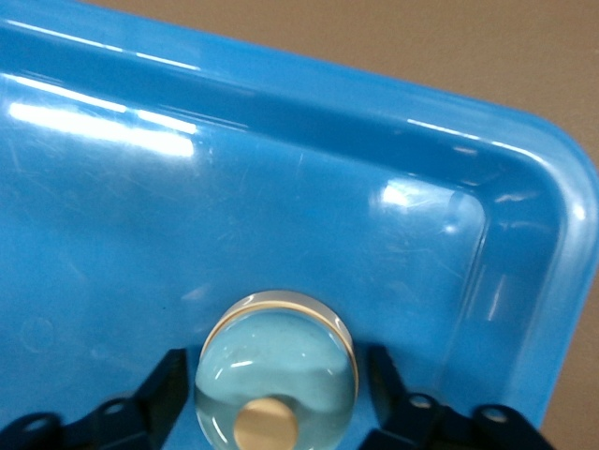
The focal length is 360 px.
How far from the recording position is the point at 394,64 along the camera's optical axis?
14.0 centimetres

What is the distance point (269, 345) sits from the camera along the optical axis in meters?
0.120

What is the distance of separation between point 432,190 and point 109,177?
0.131 meters

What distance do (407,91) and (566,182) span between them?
0.183 ft

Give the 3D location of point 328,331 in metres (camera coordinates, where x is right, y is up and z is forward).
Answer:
(0.009, -0.038, 0.130)

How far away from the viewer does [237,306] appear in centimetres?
14.6

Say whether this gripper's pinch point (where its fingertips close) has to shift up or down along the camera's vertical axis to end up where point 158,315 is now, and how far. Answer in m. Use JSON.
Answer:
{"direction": "up", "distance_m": 0.022}

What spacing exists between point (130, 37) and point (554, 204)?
0.142 m

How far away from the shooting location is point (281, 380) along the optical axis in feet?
0.384

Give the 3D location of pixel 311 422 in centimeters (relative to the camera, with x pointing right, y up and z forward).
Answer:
(0.3, -6.5, 11.9)

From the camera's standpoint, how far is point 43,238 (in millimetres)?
155

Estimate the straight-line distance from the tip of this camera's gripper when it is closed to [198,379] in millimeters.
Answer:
46

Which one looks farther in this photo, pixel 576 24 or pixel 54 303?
pixel 54 303

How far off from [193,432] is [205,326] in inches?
1.95

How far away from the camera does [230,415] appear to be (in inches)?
4.69

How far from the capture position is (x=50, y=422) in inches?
3.94

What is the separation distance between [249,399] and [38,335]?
110mm

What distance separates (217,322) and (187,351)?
23 mm

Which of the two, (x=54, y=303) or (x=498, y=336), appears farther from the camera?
(x=54, y=303)

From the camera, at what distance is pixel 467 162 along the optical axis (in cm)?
12.0

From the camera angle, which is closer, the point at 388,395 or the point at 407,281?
the point at 388,395

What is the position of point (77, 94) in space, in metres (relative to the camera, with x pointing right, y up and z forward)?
(-0.092, 0.054, 0.147)

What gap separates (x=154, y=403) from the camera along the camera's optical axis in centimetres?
11.8

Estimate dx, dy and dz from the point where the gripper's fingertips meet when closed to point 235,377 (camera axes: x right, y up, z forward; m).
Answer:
(-0.011, 0.010, -0.045)

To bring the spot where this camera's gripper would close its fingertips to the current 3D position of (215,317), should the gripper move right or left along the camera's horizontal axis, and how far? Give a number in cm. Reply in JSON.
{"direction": "left", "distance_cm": 2.6}
